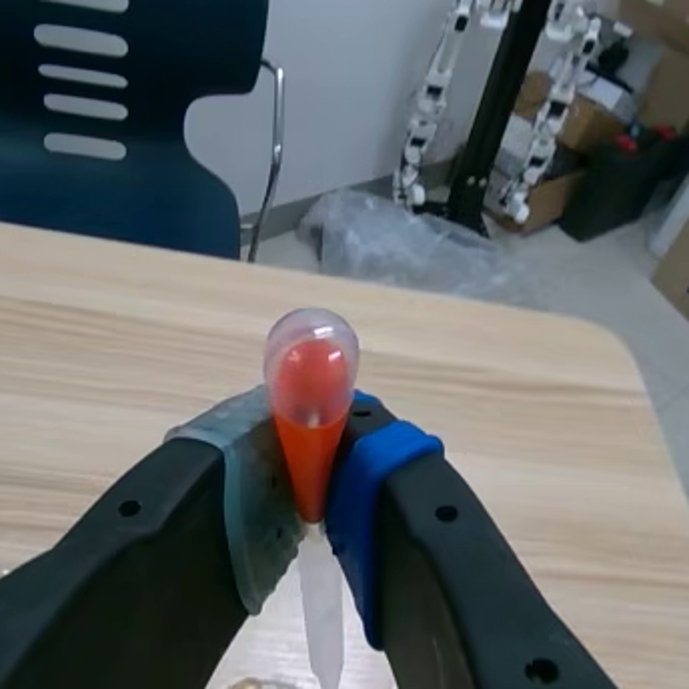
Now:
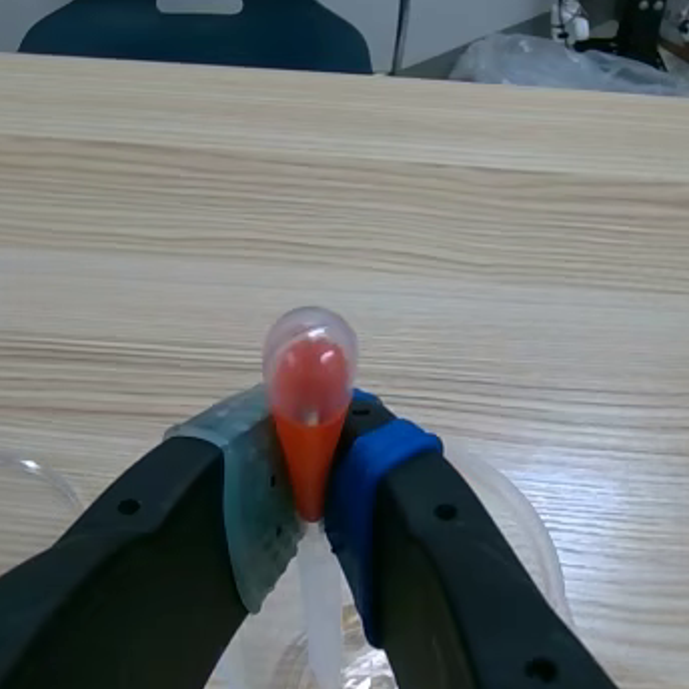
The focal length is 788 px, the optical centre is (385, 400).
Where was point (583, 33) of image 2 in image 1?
[420, 197]
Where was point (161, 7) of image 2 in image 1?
[48, 145]
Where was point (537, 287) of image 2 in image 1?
hidden
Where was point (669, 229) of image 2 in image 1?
[478, 405]
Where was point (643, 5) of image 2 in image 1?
[471, 180]
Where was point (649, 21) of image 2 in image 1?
[475, 193]
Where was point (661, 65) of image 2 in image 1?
[484, 230]
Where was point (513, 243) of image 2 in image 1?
hidden
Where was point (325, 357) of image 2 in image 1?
moved
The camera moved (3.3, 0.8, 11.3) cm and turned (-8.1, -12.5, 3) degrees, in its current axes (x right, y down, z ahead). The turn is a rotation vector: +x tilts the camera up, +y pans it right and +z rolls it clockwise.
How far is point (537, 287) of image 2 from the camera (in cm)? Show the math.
Match in image 1: hidden, so can't triangulate
Depth by eye ≈ 34.9 cm
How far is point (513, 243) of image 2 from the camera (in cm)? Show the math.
Match in image 1: hidden, so can't triangulate
Depth by eye ≈ 36.5 cm
